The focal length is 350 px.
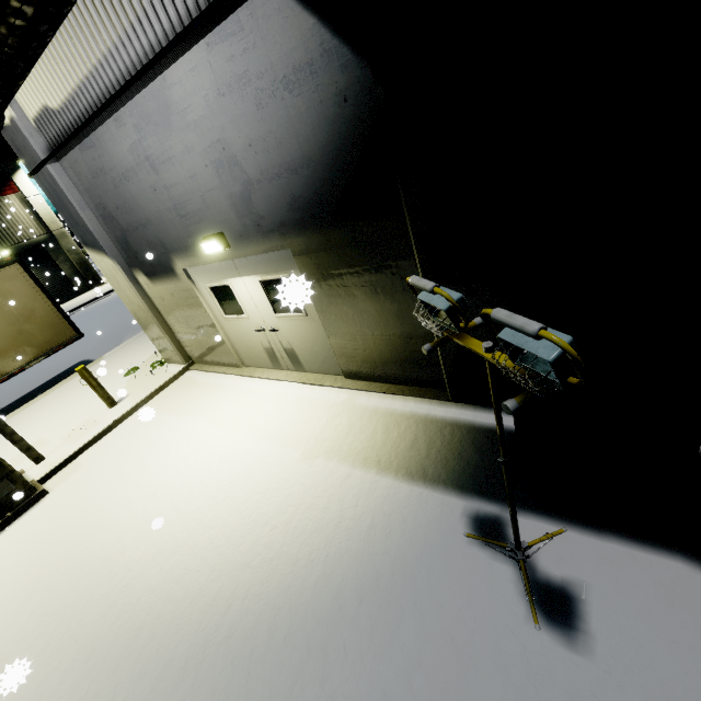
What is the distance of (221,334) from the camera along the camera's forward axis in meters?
7.70

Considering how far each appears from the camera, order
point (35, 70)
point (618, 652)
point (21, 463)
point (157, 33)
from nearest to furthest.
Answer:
point (618, 652) → point (157, 33) → point (35, 70) → point (21, 463)

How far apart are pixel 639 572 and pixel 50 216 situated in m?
37.0

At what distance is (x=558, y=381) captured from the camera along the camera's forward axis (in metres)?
1.57

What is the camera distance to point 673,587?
2.67 metres

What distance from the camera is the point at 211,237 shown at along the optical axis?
18.7 feet

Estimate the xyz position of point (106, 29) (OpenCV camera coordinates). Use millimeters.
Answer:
(-3134, -4135, 4508)

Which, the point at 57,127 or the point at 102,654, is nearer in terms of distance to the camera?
the point at 102,654

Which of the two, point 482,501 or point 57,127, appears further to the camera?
point 57,127

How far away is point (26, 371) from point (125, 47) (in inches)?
621

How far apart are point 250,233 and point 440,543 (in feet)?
15.9

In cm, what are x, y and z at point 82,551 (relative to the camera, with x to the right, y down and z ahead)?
(-381, 286, 499)

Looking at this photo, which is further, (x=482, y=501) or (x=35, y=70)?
(x=35, y=70)

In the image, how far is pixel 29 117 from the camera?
21.3 feet

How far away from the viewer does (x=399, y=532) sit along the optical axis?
12.2ft

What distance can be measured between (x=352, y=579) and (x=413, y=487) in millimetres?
1170

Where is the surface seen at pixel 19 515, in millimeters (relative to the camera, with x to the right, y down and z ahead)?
(-5845, 2908, 6184)

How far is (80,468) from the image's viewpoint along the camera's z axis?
6.88 meters

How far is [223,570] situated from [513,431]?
3.80 meters

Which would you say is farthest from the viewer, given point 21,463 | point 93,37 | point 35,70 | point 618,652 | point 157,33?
point 21,463

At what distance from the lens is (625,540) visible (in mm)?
3016

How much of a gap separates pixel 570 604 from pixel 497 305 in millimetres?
2735

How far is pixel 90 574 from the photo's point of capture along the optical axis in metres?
4.61
